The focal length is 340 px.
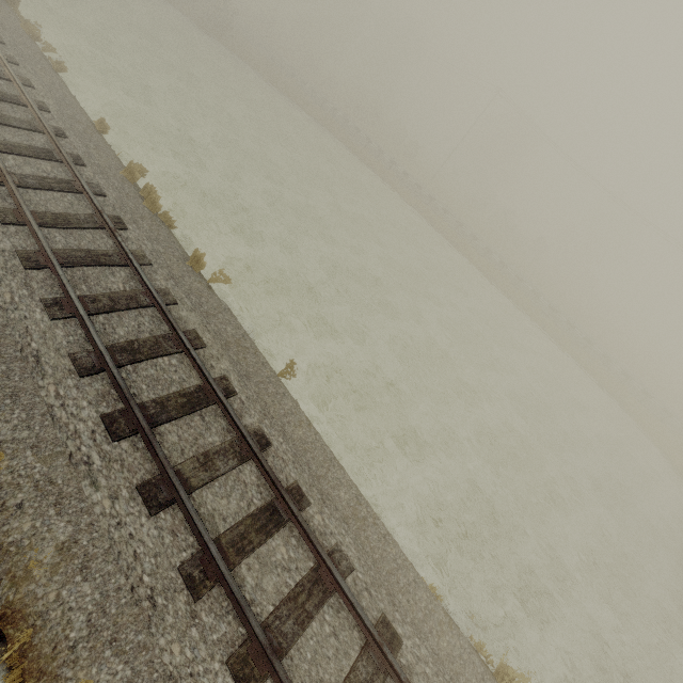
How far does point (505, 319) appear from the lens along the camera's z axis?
85.6ft

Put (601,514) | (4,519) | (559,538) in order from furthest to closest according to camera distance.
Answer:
(601,514) → (559,538) → (4,519)

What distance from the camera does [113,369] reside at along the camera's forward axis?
6320mm

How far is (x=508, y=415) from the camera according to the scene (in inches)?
640

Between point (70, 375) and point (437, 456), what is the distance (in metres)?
10.5

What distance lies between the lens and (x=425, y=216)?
32469 mm

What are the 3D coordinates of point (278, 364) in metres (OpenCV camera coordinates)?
(-2.00, 0.72, 10.76)

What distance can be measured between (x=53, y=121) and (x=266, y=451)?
12.3 m

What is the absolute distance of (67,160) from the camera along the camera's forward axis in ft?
30.9

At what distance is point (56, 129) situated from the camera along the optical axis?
1031 centimetres

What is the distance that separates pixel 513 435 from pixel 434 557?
8.27 metres

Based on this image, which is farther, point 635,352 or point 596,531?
point 635,352

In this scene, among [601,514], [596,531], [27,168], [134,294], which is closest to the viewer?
[134,294]

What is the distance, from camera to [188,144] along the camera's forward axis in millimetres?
17422

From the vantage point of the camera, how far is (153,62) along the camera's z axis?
22094 mm

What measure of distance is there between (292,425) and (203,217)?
10139 mm

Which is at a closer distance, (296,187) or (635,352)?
(296,187)

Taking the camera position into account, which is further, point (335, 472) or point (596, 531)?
point (596, 531)

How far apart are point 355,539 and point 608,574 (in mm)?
11354

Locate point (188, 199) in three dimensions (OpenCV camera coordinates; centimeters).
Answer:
(-636, -591, 1417)

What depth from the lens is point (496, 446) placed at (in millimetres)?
14055
